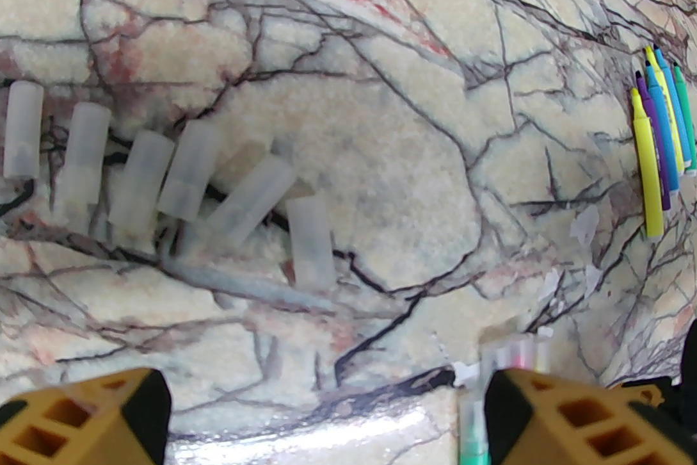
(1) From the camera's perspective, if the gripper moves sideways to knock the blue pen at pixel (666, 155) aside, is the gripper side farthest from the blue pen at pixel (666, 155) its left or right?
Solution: left
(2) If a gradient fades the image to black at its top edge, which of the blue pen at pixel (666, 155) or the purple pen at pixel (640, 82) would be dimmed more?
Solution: the purple pen
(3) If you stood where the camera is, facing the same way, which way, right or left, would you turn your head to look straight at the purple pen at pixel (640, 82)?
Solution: right
